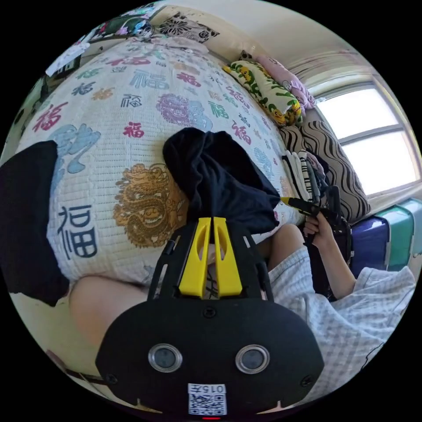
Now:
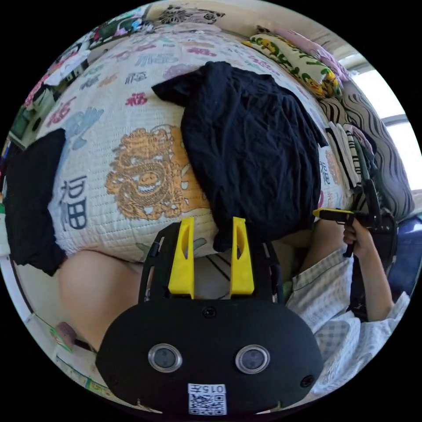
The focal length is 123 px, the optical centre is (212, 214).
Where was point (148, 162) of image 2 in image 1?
[150, 198]
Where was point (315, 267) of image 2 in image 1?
[275, 270]
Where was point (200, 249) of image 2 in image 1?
hidden
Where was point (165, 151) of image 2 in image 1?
[162, 189]
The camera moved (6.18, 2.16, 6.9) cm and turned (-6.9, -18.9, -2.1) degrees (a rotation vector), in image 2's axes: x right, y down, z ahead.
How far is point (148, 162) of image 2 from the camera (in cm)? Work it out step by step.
Match in image 1: (150, 198)
Lens distortion: too large to triangulate
Depth by eye ≈ 17.2 cm
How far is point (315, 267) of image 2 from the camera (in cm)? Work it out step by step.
Match in image 1: (275, 270)
Lens distortion: too large to triangulate
Depth by eye ≈ 25.1 cm
